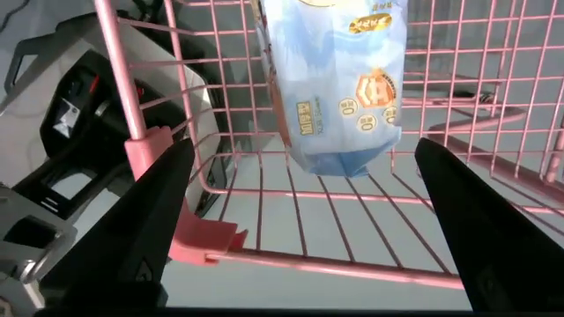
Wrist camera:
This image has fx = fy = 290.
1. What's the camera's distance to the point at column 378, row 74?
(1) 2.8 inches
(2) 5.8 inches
(2) 5.8 inches
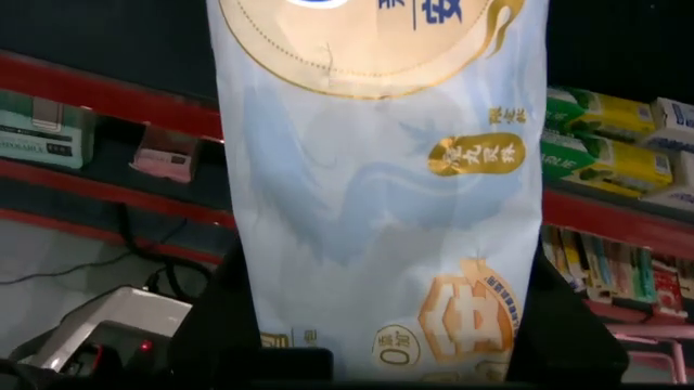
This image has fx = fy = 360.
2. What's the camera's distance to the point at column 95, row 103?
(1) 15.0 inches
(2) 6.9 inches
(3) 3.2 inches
(1) 15.0 inches
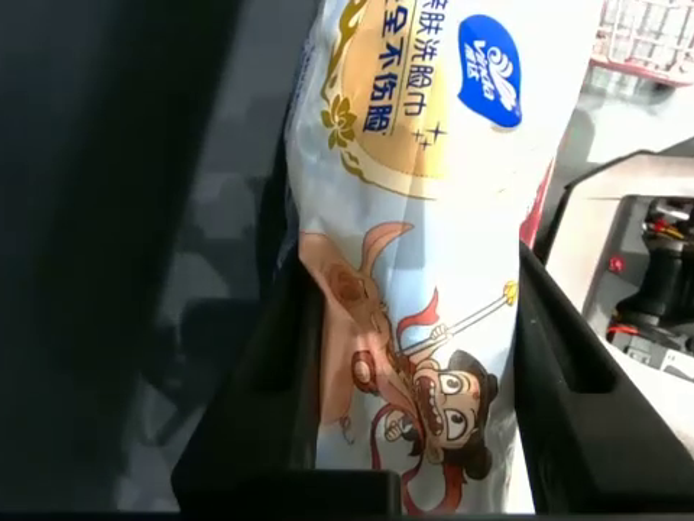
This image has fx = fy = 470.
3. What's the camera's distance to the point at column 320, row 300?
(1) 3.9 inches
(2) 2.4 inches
(1) 3.9 inches
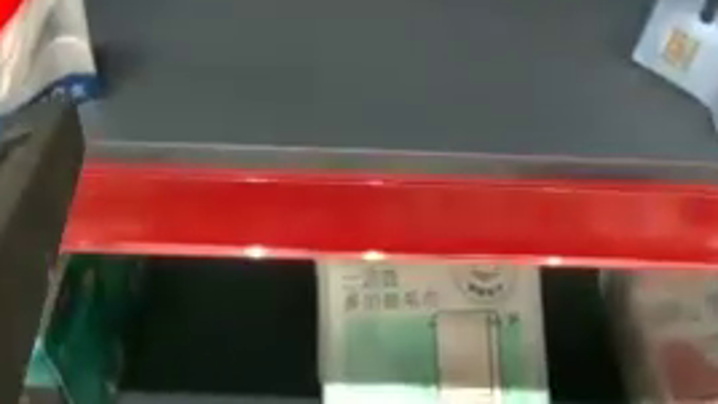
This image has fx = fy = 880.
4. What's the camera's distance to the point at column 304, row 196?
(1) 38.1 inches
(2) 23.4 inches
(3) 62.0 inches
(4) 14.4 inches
(4) 14.4 inches
